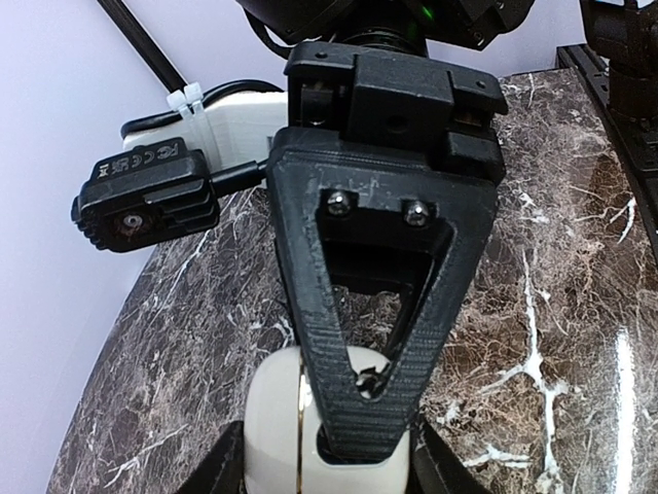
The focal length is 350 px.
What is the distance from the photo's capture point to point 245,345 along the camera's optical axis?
0.354m

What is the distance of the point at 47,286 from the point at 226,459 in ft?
1.871

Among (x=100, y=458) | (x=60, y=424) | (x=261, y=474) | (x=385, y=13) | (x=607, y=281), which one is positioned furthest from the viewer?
(x=60, y=424)

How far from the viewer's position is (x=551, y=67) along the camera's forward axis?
1.437 ft

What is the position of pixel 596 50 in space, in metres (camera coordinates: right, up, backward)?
(0.267, 0.190, -0.229)

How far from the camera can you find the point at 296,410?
80mm

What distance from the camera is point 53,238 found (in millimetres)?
471

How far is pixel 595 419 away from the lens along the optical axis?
0.162m

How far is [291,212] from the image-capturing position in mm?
86

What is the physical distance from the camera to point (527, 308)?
0.773ft

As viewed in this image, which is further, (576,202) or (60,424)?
(60,424)

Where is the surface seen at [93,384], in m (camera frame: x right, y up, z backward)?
(-0.358, -0.214, -0.448)

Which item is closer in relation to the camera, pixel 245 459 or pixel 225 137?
pixel 245 459

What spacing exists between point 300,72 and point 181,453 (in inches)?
14.20

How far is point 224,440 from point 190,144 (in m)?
0.099

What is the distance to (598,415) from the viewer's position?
0.162 meters

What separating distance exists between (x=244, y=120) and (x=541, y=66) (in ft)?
1.854
